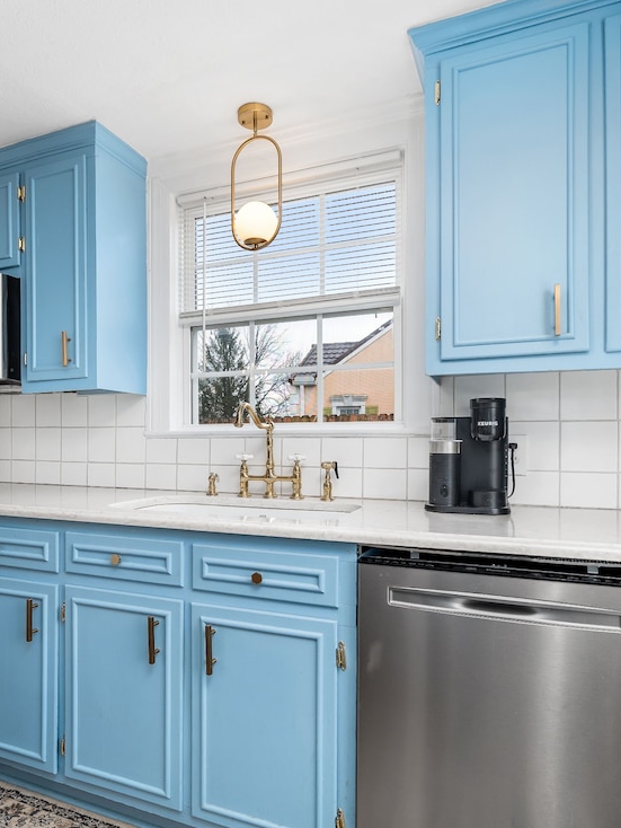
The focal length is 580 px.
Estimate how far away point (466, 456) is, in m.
1.81
